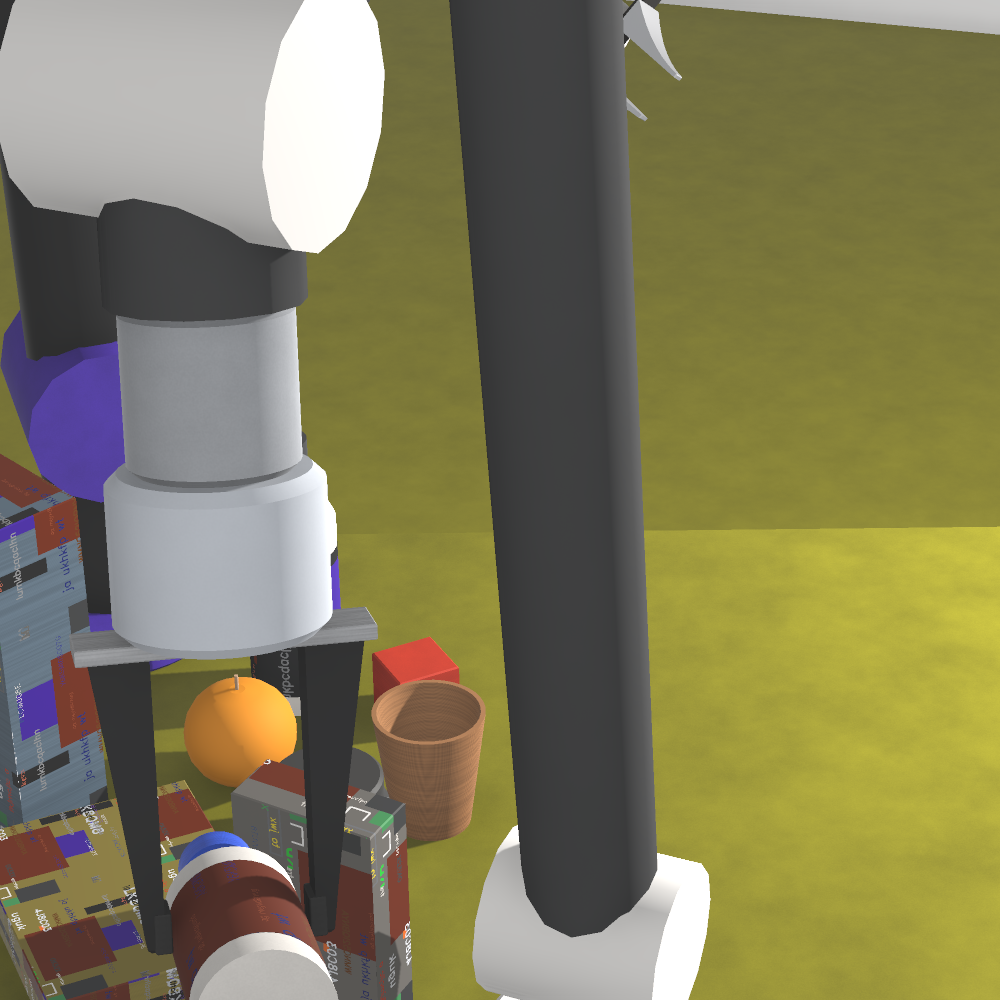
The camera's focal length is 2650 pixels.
Taking depth into account, the bottle at 241,927 and the cup at 431,753 are 2 ft apart.
The real-world distance between point 457,179 and point 179,194 is approximately 11 ft.
Point 457,179 has a depth from the camera of 14 ft.
The range from the camera to point 748,438 is 11 ft.
